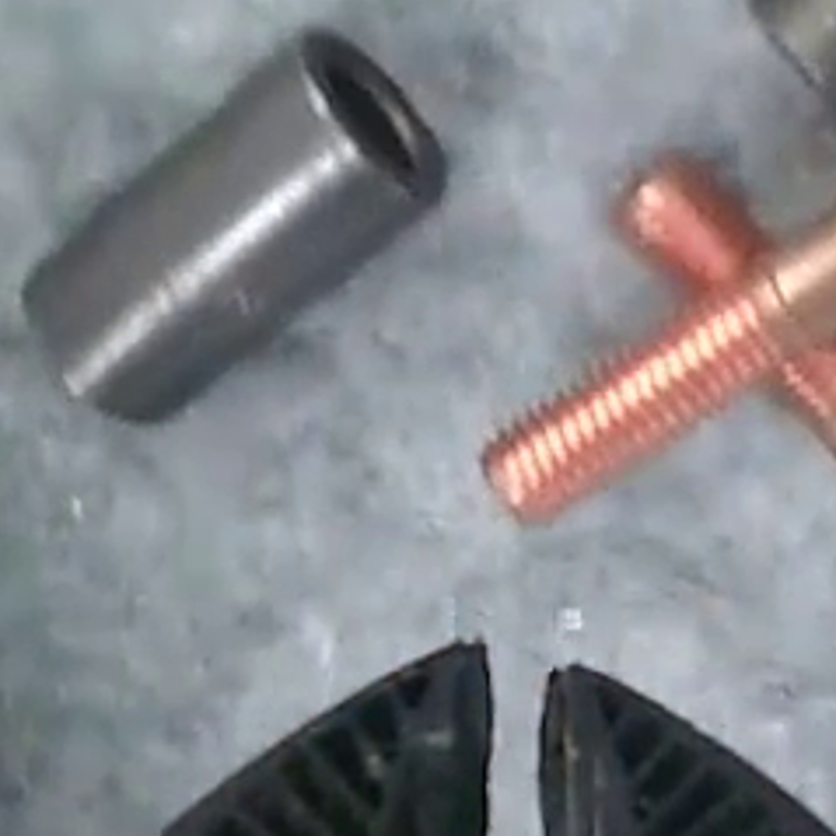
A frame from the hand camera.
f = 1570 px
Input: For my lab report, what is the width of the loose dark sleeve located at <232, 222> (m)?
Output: It measures about 0.017 m.
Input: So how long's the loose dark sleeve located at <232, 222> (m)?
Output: Maybe 0.038 m.
